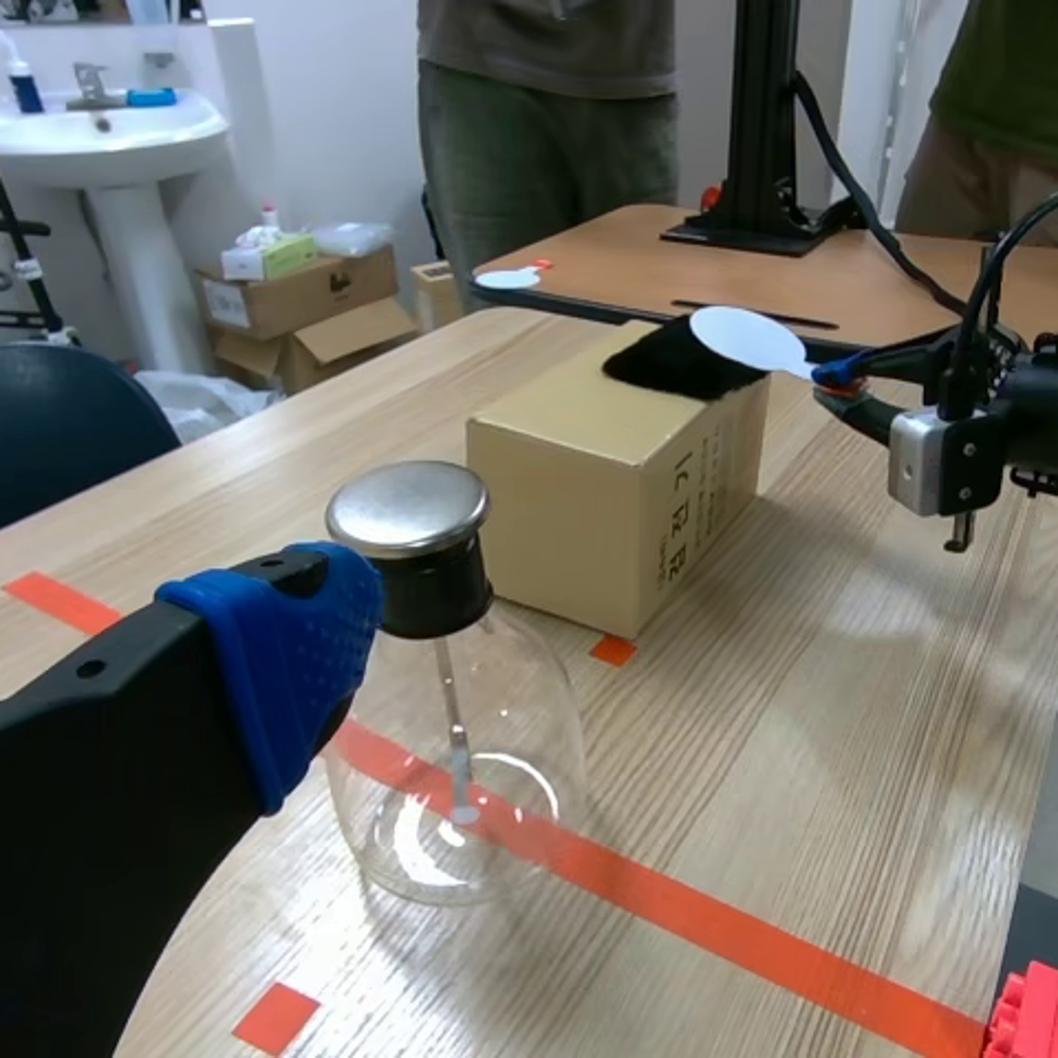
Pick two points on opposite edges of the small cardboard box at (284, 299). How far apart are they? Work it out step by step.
Actual span ~ 48.2 cm
Endpoints: (204, 310), (397, 284)
Span in pixels = sqrt((397 - 204)**2 + (310 - 284)**2) = 195 px
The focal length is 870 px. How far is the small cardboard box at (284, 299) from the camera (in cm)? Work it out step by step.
Depth = focal length * actual span / span in pixels = 870 * 48.2 / 195 = 215.0 cm
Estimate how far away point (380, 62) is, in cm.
226.2
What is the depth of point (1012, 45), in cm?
99.2
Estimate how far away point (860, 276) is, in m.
0.95
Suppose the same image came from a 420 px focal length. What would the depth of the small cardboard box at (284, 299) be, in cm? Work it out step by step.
Depth = focal length * actual span / span in pixels = 420 * 48.2 / 195 = 103.8 cm
